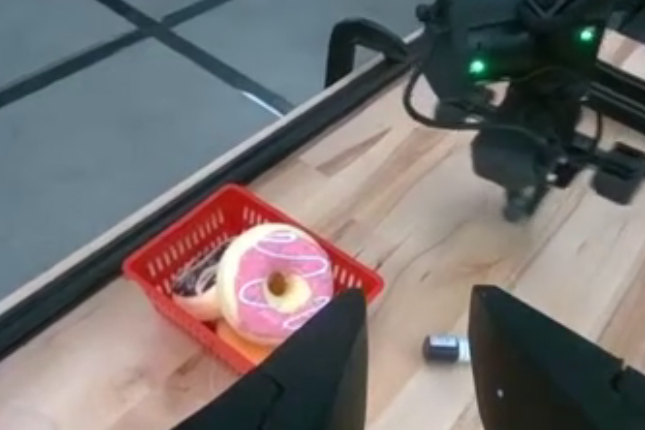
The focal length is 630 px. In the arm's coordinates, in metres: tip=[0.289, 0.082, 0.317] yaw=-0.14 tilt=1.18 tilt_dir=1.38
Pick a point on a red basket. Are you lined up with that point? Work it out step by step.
Red basket: at (233, 208)
Where the gripper would land if it went straight down: below the image
Error right in the image ≈ -0.090 m
Error up in the image ≈ 0.298 m
Image right, in the arm's axes = (cos(yaw), sin(yaw)) = (cos(-0.14), sin(-0.14)) = (0.990, -0.140)
Image up, in the arm's axes = (-sin(yaw), cos(yaw)) = (0.140, 0.990)
Move = error right * image right + error up * image up = -0.090 * (0.990, -0.140) + 0.298 * (0.140, 0.990) = (-0.047, 0.308) m
Goal = tip + move = (0.289, 0.082) + (-0.047, 0.308) = (0.242, 0.390) m
Length of the move = sqrt((-0.047)^2 + 0.308^2) = 0.312 m
Lined up (within 0.02 m)? 0.312 >= 0.02, so no
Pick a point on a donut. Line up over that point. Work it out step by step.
Donut: at (276, 276)
Where the gripper would land if it went straight down: below the image
Error right in the image ≈ -0.046 m
Error up in the image ≈ 0.213 m
Image right, in the arm's axes = (cos(yaw), sin(yaw)) = (cos(-0.14), sin(-0.14)) = (0.990, -0.140)
Image up, in the arm's axes = (-sin(yaw), cos(yaw)) = (0.140, 0.990)
Move = error right * image right + error up * image up = -0.046 * (0.990, -0.140) + 0.213 * (0.140, 0.990) = (-0.016, 0.217) m
Goal = tip + move = (0.289, 0.082) + (-0.016, 0.217) = (0.273, 0.299) m
Length of the move = sqrt((-0.016)^2 + 0.217^2) = 0.218 m
Lined up to begin with (within 0.02 m)? 0.218 >= 0.02, so no
